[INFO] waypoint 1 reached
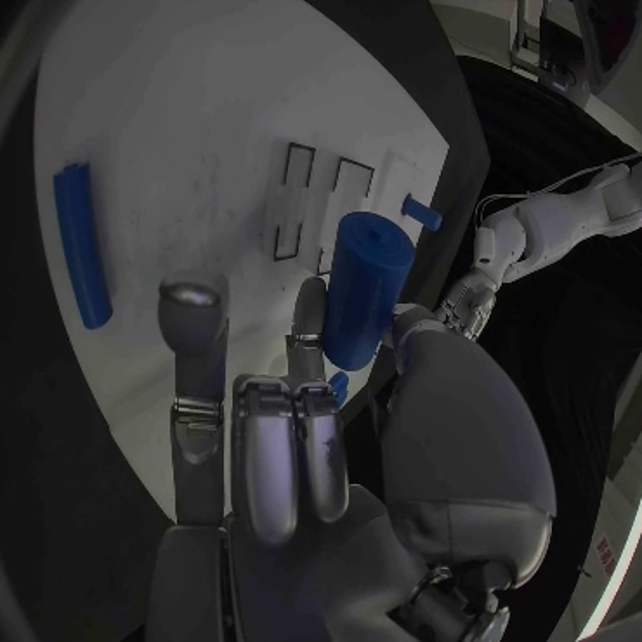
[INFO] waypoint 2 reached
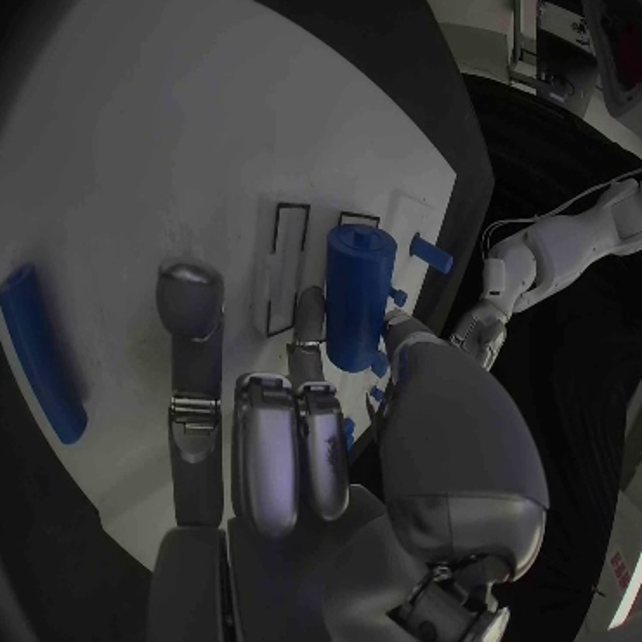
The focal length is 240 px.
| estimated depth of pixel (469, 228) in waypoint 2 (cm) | 44.1 |
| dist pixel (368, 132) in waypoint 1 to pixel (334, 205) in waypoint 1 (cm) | 6.6 |
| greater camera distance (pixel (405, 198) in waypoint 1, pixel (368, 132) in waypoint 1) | pixel (405, 198) in waypoint 1 |
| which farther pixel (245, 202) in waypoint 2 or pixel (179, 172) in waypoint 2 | pixel (245, 202) in waypoint 2 |
